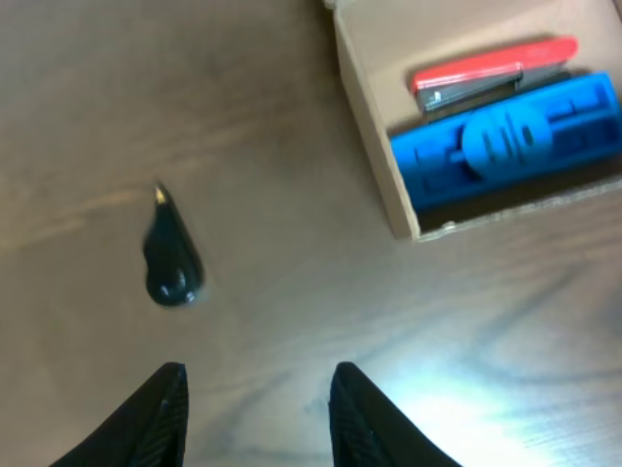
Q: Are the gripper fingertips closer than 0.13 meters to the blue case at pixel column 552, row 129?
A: no
